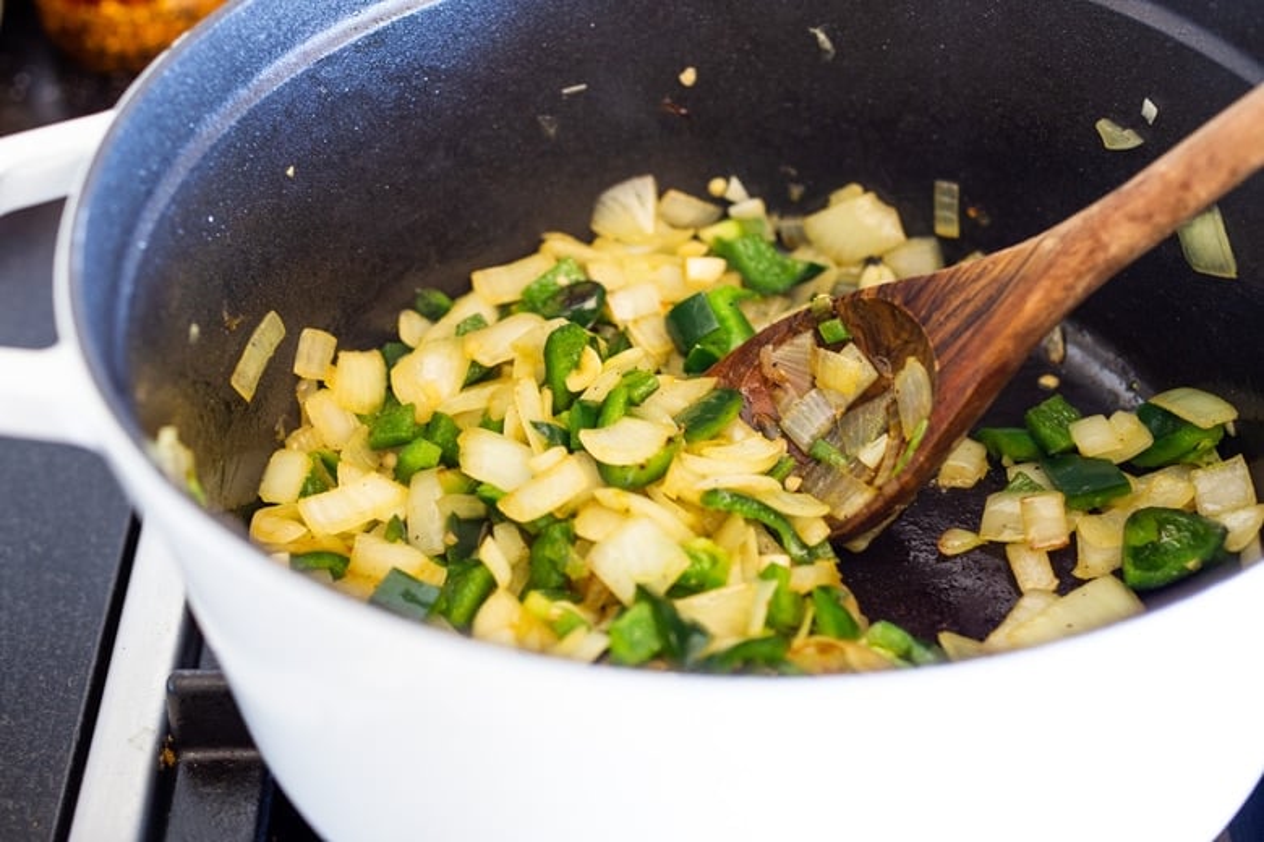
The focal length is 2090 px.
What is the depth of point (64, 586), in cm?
45.5
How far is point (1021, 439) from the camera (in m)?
0.470
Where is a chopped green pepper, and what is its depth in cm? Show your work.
Location: (764, 264)
Opposite edges: (712, 243), (811, 279)
Apparent size = sqrt((811 - 712)^2 + (279 - 243)^2) = 105 px
True size ≈ 2.5 cm
Depth = focal length * true size / apparent size = 2090 * 2.5 / 105 = 49.8 cm
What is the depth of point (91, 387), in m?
0.332
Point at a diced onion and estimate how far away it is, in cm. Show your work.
Location: (1078, 612)
Opposite edges: (1007, 638), (1133, 593)
Apparent size = sqrt((1133 - 1007)^2 + (638 - 593)^2) = 134 px
True size ≈ 2.7 cm
Depth = focal length * true size / apparent size = 2090 * 2.7 / 134 = 42.1 cm
